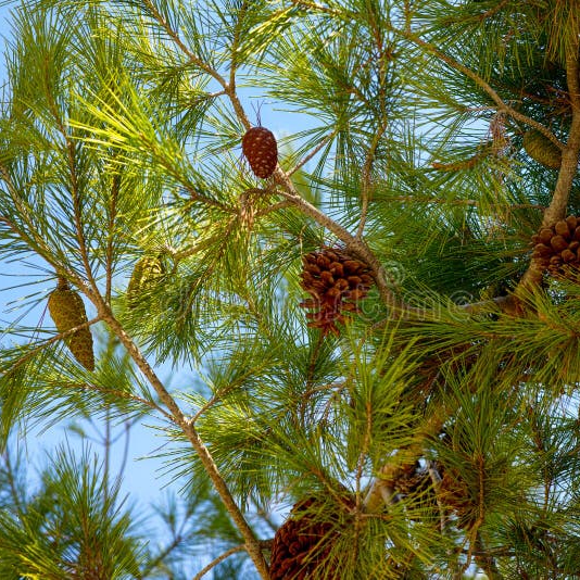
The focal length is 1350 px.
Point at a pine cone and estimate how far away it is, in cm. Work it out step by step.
Position in the image: (70, 319)
Edges: (59, 278), (90, 369)
Apparent span = √((90 - 59)² + (369 - 278)²) = 96 px
Actual span ≈ 8.4 cm
Distance = focal length × actual span / apparent span = 1350 × 8.4 / 96 = 118.1 cm
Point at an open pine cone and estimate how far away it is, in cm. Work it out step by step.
Position in the image: (332, 287)
Edges: (324, 332), (341, 250)
Apparent span = √((341 - 324)² + (332 - 250)²) = 84 px
Actual span ≈ 7.3 cm
Distance = focal length × actual span / apparent span = 1350 × 7.3 / 84 = 117.3 cm
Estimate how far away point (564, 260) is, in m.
1.16
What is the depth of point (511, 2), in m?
1.16
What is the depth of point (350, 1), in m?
1.16
